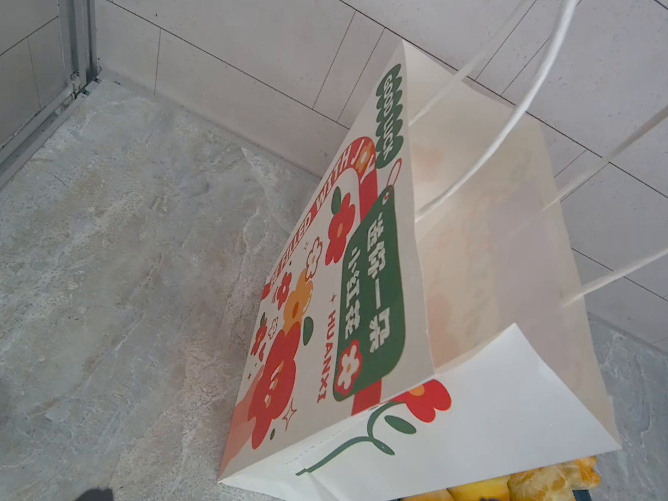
If I drew a straight line from the standing paper bag @ x=481, y=433 to the spot at x=188, y=394, how long would it be? Roughly is fine. About 25 cm, straight-line.
Which is the closer of the two, the spot at x=620, y=310 or the standing paper bag @ x=481, y=433? Going with the standing paper bag @ x=481, y=433.
Is the spot at x=198, y=358 at a shallower depth than the spot at x=458, y=19? Answer yes or no. Yes.
Kindly provide the distance between the spot at x=198, y=358 and the spot at x=228, y=295. Roughly is fine. Around 7 cm.
Determine whether the spot at x=564, y=86 or the spot at x=188, y=394 is closer to the camera. The spot at x=188, y=394 sits closer.
